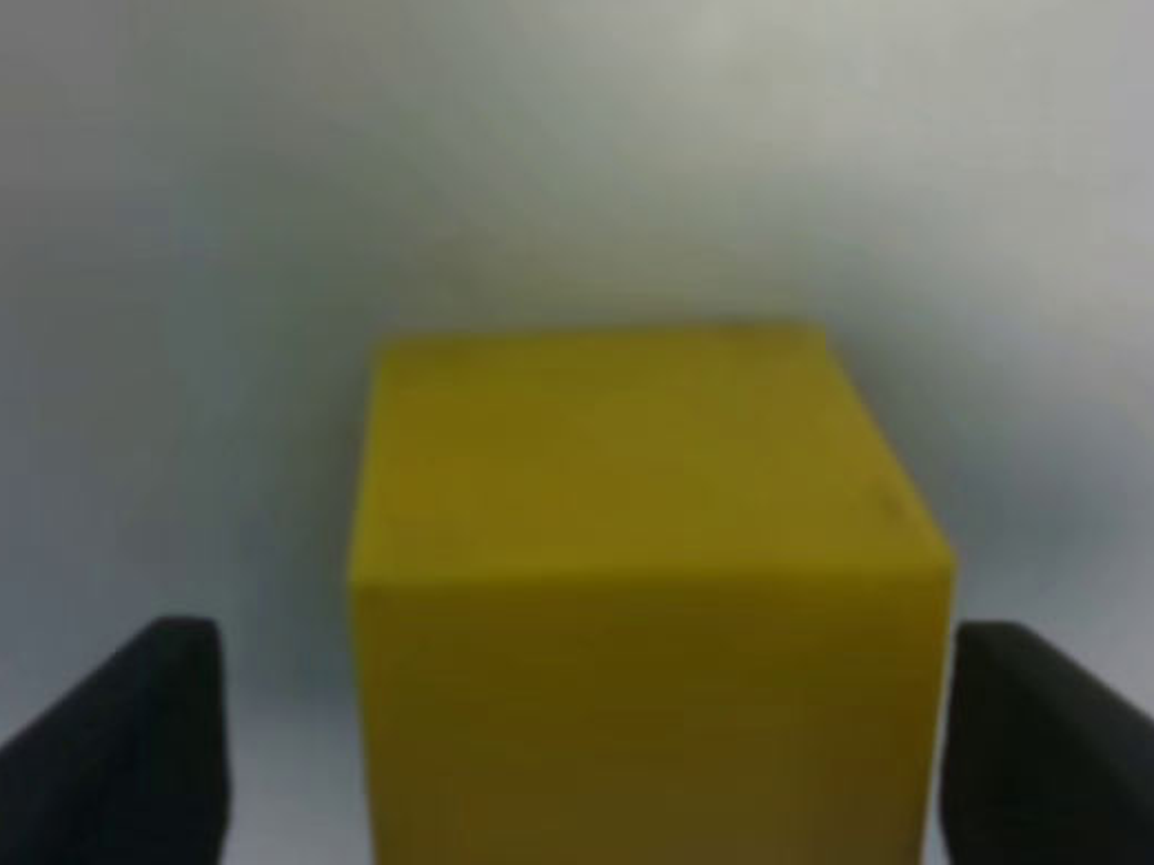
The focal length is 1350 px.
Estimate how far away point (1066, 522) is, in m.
0.146
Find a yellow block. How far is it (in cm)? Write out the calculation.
Location: (653, 566)
Edges: (353, 595), (948, 595)
Apparent size = 948 − 353 = 595 px
True size ≈ 4.5 cm
Distance from the camera = focal length × true size ÷ apparent size = 1350 × 4.5 ÷ 595 = 10.2 cm
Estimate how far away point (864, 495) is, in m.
0.109
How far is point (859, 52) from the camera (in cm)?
12.4
